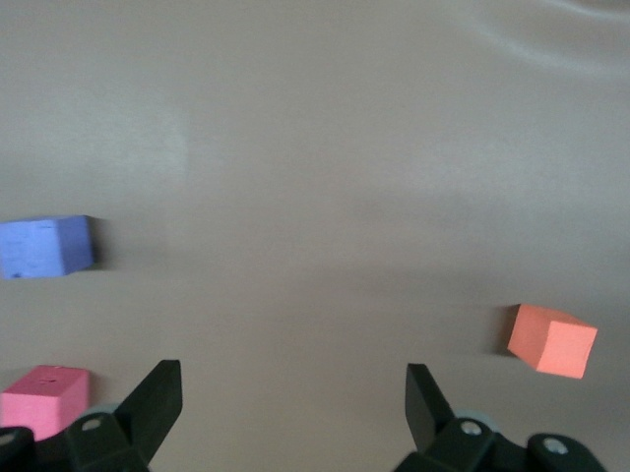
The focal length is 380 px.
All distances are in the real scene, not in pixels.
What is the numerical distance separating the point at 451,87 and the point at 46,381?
57.9cm

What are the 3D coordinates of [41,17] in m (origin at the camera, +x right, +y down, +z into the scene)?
(-0.293, -0.237, 0.402)

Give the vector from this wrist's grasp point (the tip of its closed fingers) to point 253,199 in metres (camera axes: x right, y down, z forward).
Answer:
(-0.065, -0.110, 0.282)

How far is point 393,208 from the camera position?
45.7 centimetres

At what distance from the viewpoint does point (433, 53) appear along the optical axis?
0.430 metres

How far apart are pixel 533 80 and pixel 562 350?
12.43 inches

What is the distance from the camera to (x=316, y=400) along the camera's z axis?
0.494m

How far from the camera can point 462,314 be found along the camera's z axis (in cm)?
48.5

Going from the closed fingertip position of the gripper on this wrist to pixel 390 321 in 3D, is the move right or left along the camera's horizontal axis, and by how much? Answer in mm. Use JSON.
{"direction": "right", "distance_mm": 101}

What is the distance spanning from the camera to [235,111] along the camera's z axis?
16.89 inches

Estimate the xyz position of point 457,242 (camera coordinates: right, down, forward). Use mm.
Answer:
(171, 3, 469)

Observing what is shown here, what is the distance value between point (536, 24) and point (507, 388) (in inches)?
17.81

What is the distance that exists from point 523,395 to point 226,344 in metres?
0.399

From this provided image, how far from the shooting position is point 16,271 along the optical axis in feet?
1.270

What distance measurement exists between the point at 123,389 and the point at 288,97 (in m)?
0.412

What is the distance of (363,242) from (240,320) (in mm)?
179

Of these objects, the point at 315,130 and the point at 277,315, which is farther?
the point at 277,315

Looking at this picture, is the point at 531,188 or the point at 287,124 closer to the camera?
the point at 287,124

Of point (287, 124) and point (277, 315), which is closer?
point (287, 124)

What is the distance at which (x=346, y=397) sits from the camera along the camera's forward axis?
49.6cm

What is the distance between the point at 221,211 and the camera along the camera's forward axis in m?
0.447

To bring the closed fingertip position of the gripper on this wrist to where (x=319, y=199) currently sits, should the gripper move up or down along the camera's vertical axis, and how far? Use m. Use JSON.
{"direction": "up", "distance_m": 0.111}

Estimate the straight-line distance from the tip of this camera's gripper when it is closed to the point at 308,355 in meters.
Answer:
0.329

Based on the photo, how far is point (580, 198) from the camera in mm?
468

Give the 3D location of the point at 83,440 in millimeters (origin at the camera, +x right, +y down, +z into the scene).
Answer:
(-61, 52, 98)
